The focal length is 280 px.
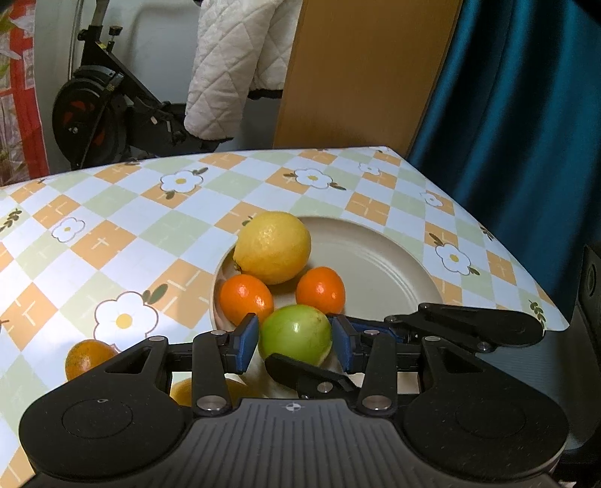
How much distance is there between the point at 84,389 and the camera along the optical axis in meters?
0.053

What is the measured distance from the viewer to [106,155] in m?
0.935

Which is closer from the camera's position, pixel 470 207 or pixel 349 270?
pixel 349 270

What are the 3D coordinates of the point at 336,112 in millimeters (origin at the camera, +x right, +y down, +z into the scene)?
(90, -303, 541)

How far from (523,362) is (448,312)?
61mm

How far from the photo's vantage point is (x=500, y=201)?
0.450 meters

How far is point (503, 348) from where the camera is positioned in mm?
106

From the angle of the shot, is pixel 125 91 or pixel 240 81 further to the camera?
pixel 125 91

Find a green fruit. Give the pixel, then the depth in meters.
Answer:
(296, 332), 0.148 meters

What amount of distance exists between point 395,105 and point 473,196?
9.97 inches

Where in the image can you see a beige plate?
[379,262]

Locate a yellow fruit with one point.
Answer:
[184, 390]

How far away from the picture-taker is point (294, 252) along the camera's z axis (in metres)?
0.207

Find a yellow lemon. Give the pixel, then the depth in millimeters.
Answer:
[272,246], 200 millimeters

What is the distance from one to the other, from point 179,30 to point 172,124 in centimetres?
50.6

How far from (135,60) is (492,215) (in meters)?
1.442

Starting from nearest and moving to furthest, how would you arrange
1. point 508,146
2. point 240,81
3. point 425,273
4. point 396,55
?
point 425,273
point 508,146
point 396,55
point 240,81

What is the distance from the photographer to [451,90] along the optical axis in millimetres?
446

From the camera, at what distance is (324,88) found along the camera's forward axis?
50.6cm

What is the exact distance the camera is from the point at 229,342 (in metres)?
0.109

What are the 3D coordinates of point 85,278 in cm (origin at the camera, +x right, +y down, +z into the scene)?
(-18.7, 2.2, 20.0)
